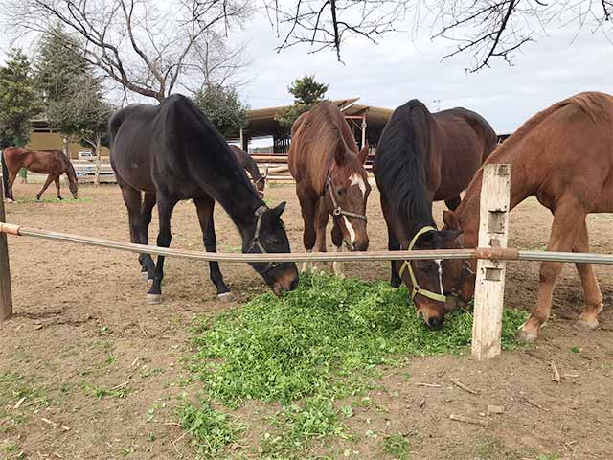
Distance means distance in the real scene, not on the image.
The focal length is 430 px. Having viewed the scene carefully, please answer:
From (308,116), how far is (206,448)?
392 centimetres

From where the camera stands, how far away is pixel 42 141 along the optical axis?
32.6 metres

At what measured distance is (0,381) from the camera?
2637 mm

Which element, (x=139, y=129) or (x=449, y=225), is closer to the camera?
(x=449, y=225)

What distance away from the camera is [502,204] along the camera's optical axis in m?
2.43

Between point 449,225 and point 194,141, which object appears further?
point 194,141

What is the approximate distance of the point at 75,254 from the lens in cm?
607

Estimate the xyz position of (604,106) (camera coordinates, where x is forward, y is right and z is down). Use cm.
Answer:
(315, 221, -91)

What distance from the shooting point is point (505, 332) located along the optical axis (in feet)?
9.50

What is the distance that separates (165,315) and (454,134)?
12.5 ft

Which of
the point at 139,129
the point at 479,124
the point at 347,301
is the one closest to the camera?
the point at 347,301

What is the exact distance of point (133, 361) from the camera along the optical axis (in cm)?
282

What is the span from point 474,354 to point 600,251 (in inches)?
181

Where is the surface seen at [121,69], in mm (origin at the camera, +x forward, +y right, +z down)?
(18000, -7848, -6793)

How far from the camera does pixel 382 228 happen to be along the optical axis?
8328 mm

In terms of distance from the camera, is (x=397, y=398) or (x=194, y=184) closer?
(x=397, y=398)

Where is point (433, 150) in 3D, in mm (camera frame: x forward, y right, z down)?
(4188, 1250, -778)

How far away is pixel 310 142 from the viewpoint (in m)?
4.60

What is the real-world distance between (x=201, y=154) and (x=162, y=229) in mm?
874

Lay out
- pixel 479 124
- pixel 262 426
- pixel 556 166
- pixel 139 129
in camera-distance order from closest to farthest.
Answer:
pixel 262 426 → pixel 556 166 → pixel 139 129 → pixel 479 124

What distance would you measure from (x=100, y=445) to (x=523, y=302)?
3.53m

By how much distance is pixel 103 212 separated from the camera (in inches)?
425

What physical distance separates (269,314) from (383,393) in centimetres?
121
